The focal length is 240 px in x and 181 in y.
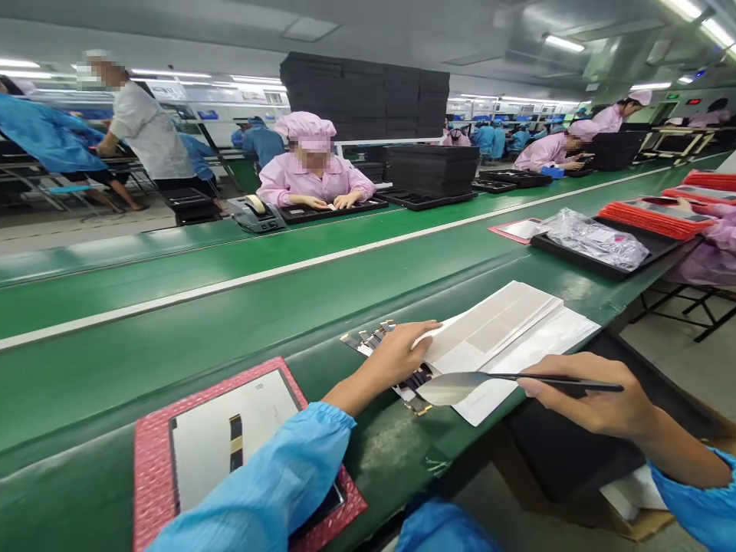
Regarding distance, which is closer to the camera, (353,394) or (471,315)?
(353,394)

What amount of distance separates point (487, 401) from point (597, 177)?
7.327ft

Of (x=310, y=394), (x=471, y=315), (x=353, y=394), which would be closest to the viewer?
(x=353, y=394)

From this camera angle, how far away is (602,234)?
641 millimetres

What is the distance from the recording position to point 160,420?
0.399 meters

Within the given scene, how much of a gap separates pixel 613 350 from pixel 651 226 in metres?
0.610

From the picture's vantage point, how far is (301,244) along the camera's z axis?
1.105 m

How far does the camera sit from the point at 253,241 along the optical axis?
41.58 inches

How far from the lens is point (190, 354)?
0.503m

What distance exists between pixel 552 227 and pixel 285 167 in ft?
3.730

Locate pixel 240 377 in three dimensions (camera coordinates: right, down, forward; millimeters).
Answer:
(-204, 224, 442)

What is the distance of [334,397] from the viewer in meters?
0.303

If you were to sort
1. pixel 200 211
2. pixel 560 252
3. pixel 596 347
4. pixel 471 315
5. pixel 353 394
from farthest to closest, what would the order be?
pixel 200 211
pixel 560 252
pixel 596 347
pixel 471 315
pixel 353 394

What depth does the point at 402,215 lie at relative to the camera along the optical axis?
3.591 ft

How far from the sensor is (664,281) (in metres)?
1.062

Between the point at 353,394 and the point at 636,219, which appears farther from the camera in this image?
the point at 636,219

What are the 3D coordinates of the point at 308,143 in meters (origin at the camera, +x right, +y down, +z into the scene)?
(-0.230, -0.706, 1.012)

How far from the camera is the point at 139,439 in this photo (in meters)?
0.382

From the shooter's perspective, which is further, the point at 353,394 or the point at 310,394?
the point at 310,394

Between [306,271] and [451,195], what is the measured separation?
2.895ft

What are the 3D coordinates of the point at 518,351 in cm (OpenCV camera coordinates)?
(27.5, 18.5, 39.7)

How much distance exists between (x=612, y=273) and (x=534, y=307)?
0.320 meters

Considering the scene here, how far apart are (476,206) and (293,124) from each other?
37.33 inches
